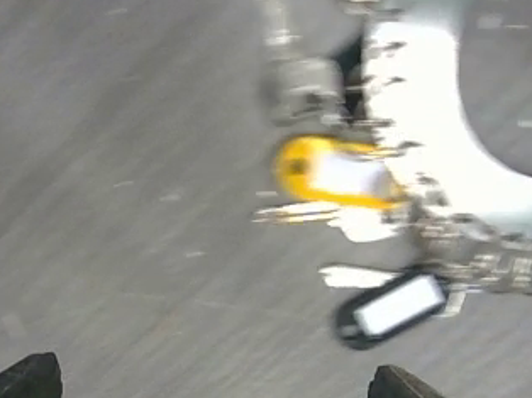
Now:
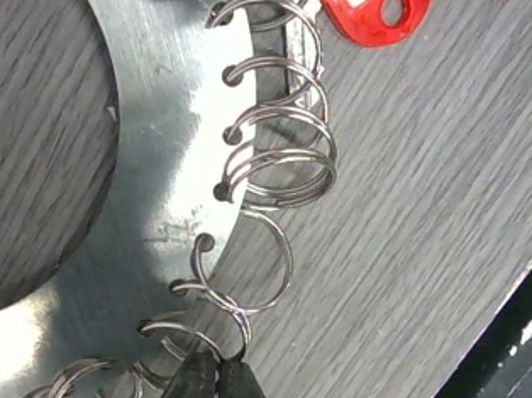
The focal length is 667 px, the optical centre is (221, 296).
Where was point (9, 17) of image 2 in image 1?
out of view
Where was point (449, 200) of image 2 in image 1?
out of view
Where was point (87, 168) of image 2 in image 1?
out of view
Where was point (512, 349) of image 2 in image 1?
out of view
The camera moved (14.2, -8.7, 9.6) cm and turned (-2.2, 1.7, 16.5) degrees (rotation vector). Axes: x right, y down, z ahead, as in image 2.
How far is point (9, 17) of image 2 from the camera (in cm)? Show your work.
Same point in image 1: out of view, so can't triangulate
Depth ≈ 12.3 cm
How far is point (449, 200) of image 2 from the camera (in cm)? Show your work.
Same point in image 1: out of view, so can't triangulate
Depth ≈ 15.3 cm
